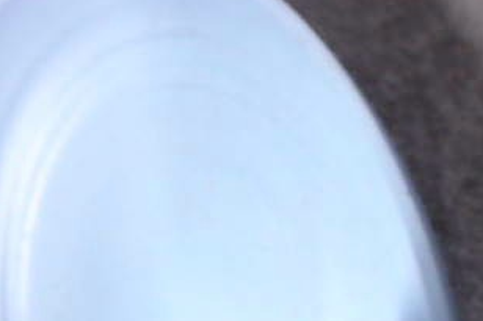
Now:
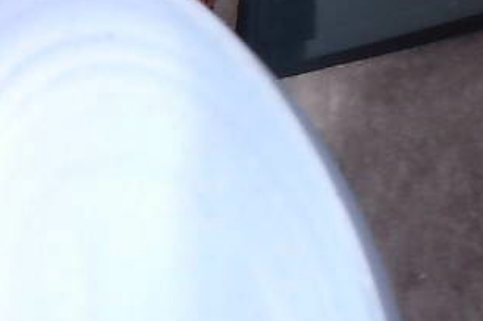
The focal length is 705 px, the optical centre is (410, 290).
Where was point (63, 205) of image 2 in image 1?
out of view
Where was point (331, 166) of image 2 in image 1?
moved
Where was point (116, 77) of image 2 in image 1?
out of view
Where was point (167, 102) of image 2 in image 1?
out of view
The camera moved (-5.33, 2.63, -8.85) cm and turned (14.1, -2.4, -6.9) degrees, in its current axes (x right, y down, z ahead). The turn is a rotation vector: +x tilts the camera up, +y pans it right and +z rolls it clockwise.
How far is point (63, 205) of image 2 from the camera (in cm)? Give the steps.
Match in image 1: out of view, so can't triangulate
Depth by eye ≈ 19.3 cm
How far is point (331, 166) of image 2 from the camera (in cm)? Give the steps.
Match in image 1: it moved, so can't triangulate
Depth by eye ≈ 11.5 cm
